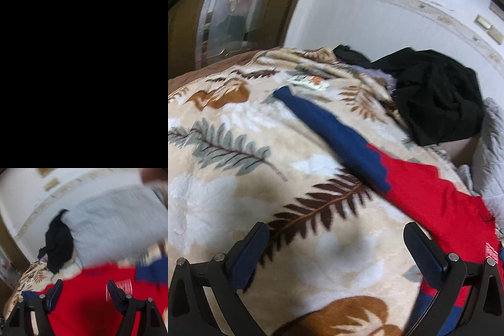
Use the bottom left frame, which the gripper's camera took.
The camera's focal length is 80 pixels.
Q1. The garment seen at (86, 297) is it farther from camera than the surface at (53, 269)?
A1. No

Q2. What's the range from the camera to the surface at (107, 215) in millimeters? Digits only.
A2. 303

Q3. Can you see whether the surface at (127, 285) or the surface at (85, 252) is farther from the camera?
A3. surface at (85, 252)

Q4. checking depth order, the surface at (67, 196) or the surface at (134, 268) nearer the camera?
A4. surface at (134, 268)

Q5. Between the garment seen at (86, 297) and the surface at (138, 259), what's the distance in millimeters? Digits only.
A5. 241

